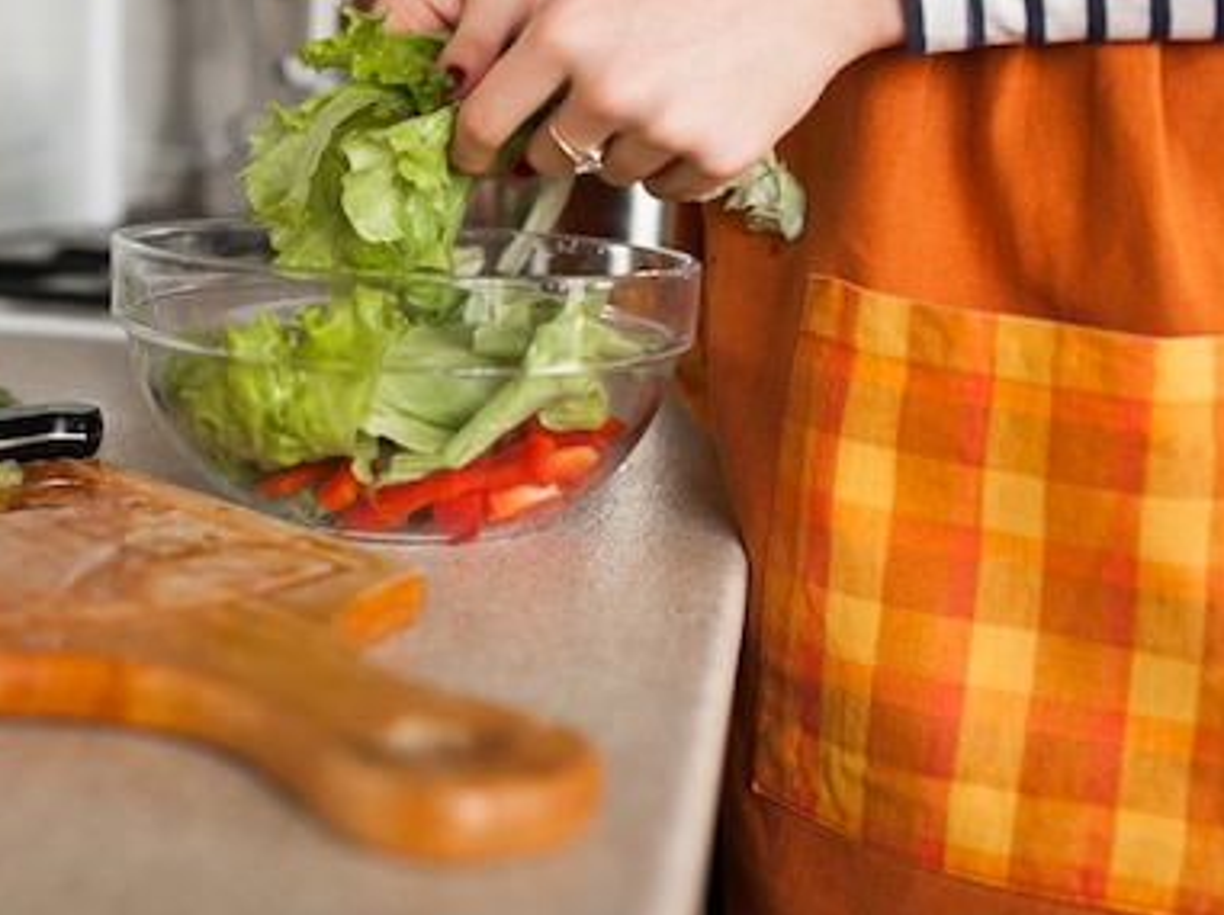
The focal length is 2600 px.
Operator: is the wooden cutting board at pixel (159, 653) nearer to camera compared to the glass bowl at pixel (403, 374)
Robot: Yes
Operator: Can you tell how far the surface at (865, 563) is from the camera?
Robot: About 95.8 centimetres
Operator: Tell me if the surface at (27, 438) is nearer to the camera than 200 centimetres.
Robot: Yes
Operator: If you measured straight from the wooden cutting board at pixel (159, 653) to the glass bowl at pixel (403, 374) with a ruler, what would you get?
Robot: About 19.8 centimetres
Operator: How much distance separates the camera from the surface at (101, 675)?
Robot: About 77.0 centimetres
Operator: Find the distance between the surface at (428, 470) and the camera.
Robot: About 94.8 centimetres
